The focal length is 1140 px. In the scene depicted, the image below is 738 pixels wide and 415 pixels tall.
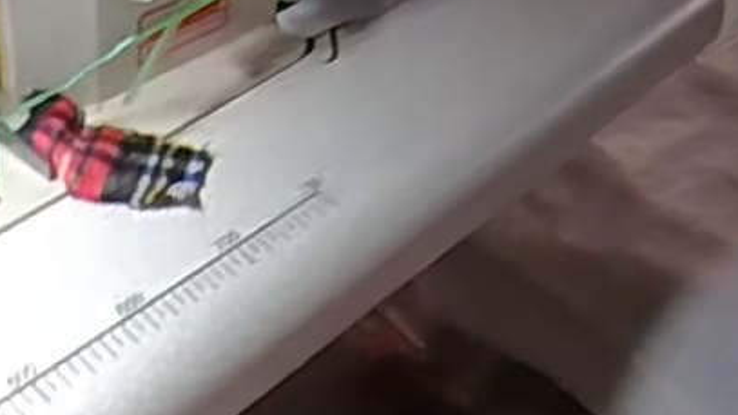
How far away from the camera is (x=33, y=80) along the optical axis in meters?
0.464

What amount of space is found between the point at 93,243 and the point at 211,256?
0.151 feet

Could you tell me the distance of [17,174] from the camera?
452 mm

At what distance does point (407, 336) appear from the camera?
3.749ft

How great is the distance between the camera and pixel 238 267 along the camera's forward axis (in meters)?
0.436

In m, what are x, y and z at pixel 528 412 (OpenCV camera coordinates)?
(0.147, 0.191, 1.084)

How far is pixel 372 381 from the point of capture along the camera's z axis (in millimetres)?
1118

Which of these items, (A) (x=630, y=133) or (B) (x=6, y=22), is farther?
(A) (x=630, y=133)

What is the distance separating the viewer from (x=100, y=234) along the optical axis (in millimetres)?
436

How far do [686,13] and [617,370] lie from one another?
0.195m

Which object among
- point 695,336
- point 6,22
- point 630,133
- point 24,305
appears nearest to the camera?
point 24,305

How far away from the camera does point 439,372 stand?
1.104 m

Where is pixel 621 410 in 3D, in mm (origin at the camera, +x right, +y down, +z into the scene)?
(137, 112, 647)

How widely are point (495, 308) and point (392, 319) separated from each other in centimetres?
47.9

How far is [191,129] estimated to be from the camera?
1.589 feet

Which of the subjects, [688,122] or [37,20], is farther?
[688,122]

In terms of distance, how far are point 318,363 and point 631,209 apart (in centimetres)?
51.5

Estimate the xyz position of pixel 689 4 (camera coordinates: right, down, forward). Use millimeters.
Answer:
(165, -106, 612)

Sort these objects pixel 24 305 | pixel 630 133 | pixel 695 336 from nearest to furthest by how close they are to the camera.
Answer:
pixel 24 305 < pixel 695 336 < pixel 630 133

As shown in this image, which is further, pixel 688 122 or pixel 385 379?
pixel 385 379

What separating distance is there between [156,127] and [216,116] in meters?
0.027

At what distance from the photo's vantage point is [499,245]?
0.670m

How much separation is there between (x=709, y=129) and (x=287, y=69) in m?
0.356
